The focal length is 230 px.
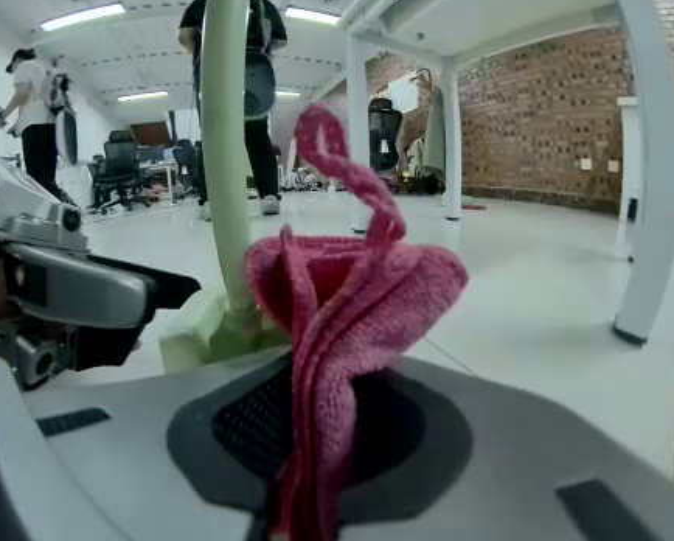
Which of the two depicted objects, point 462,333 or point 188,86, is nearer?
point 462,333

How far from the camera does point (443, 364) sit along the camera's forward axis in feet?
0.746

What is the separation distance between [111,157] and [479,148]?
15.201ft

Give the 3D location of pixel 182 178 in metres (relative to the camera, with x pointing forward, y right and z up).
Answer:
(3.729, -2.970, 1.694)

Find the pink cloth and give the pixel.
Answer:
(356, 300)

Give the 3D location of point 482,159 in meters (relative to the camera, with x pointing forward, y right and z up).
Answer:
(2.161, 1.606, 1.152)

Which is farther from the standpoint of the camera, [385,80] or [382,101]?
[385,80]

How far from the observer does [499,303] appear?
325mm

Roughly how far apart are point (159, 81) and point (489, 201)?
671.0cm

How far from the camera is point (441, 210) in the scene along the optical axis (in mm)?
1269

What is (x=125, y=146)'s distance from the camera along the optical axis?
2182 millimetres

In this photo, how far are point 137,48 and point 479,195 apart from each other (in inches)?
230.21

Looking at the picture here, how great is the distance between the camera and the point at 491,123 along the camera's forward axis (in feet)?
6.325

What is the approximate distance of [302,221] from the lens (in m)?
1.046

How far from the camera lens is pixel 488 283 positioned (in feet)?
1.284

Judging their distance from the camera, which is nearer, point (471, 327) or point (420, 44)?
point (471, 327)

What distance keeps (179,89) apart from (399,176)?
18.686ft

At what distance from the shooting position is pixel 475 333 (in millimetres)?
268
